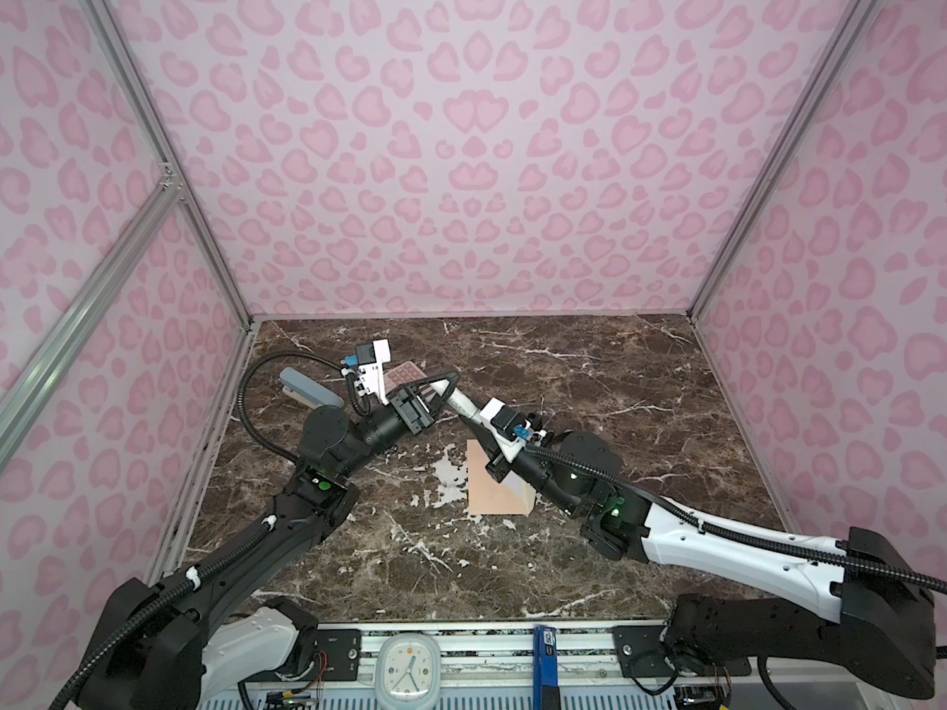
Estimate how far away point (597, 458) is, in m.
0.542
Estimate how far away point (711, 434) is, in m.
1.003
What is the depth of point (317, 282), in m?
1.191
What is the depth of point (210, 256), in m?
1.082
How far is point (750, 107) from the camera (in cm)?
88.1
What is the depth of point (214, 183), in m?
0.984
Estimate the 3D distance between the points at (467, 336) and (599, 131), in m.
0.532
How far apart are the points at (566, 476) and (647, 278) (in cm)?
81.1
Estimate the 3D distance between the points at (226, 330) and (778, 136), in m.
1.289
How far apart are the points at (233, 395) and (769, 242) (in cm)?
124.0
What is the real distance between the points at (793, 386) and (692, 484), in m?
0.283
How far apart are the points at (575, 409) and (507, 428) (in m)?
0.536
